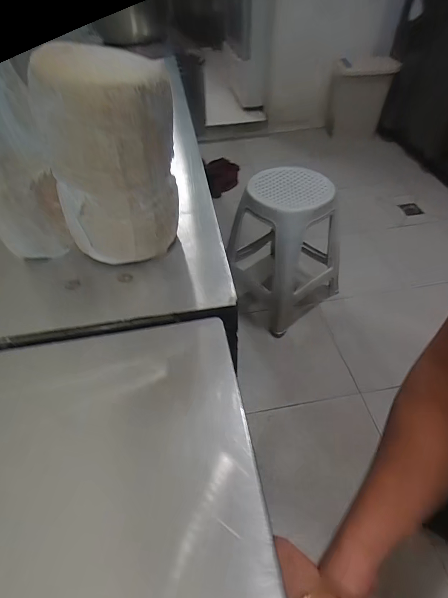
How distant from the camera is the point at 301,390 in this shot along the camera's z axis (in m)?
1.146

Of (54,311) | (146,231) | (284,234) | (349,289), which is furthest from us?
(349,289)

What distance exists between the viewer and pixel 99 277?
31.8 centimetres

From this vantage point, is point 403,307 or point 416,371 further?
point 403,307

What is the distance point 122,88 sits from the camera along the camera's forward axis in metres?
0.211

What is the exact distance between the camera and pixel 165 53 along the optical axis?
1048 millimetres

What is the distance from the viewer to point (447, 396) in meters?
0.316

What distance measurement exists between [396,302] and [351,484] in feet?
2.366

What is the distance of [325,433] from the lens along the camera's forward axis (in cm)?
95.3

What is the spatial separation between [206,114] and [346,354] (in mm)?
1629

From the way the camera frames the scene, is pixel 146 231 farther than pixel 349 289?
No

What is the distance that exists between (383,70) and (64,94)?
7.812 ft

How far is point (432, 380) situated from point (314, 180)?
0.859m

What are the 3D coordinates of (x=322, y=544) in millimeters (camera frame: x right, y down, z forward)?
(218, 543, 730)

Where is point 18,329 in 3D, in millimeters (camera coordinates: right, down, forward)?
(-202, 30, 324)

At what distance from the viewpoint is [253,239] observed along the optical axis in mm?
1266

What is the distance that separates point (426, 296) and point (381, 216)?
0.518 metres

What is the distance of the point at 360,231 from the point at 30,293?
143.4 cm

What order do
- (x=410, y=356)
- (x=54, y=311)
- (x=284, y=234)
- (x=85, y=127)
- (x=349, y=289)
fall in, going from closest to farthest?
(x=85, y=127)
(x=54, y=311)
(x=284, y=234)
(x=410, y=356)
(x=349, y=289)

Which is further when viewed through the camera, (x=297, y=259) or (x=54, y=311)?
(x=297, y=259)

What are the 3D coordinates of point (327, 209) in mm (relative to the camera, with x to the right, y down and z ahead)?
(315, -273, 1001)

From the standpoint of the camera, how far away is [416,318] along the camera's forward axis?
4.088 feet

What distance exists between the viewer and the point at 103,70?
0.703 feet
